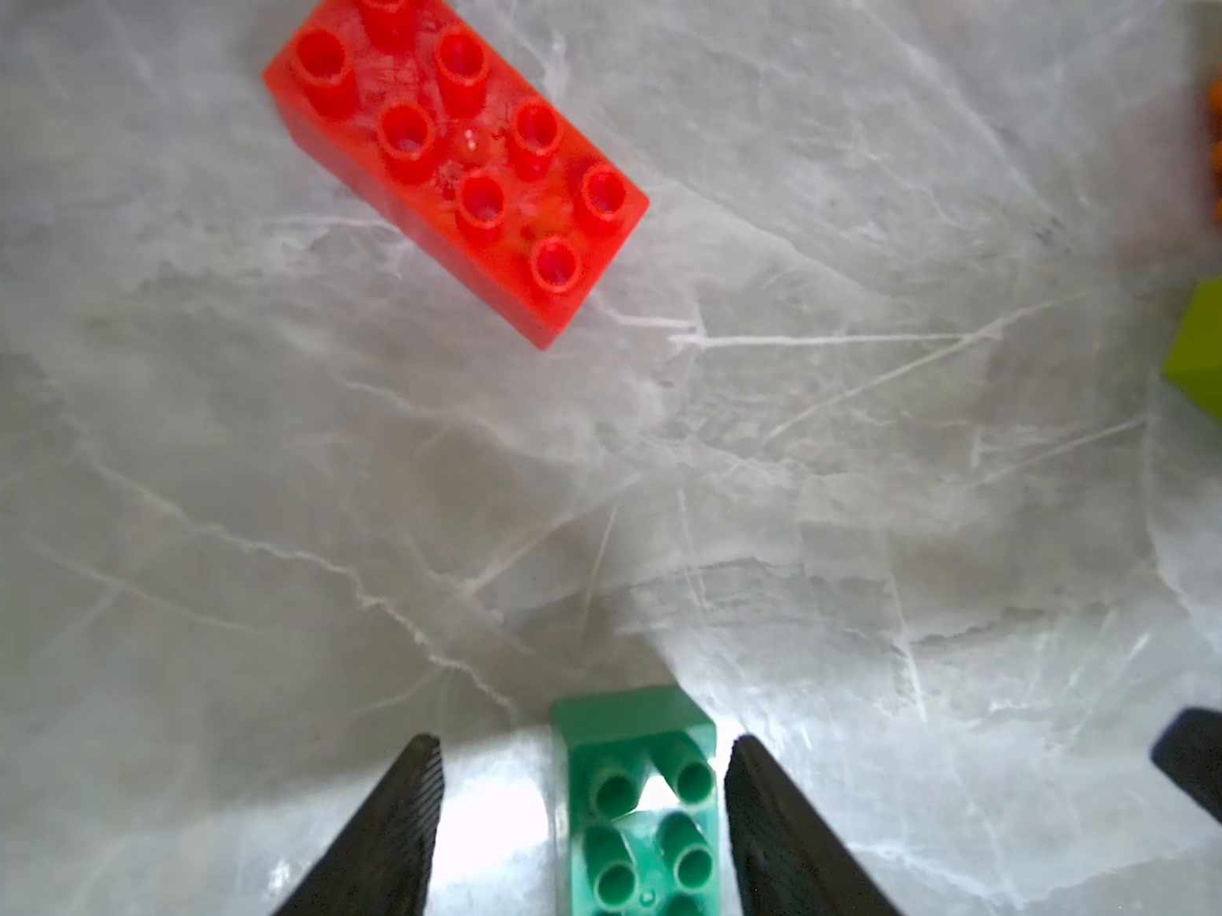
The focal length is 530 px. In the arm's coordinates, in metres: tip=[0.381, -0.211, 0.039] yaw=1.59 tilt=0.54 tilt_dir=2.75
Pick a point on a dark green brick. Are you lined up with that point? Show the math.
Dark green brick: pixel (636, 808)
Going straight down, the gripper lands at: (573, 747)
Gap right in the image ≈ 0.011 m
Gap up in the image ≈ -0.010 m
Image right, in the arm's axes = (cos(yaw), sin(yaw)) = (cos(1.59), sin(1.59)) = (-0.019, 1.000)
Image up, in the arm's axes = (-sin(yaw), cos(yaw)) = (-1.000, -0.019)
Move = gap right · image right + gap up · image up = 0.011 · (-0.019, 1.000) + (-0.010) · (-1.000, -0.019) = (0.010, 0.011) m
New position = tip + move = (0.381, -0.211) + (0.010, 0.011) = (0.391, -0.200) m
Length of the move = √(0.010² + 0.011²) = 0.015 m
Lined up (within 0.02 m)? 0.015 < 0.02, so yes
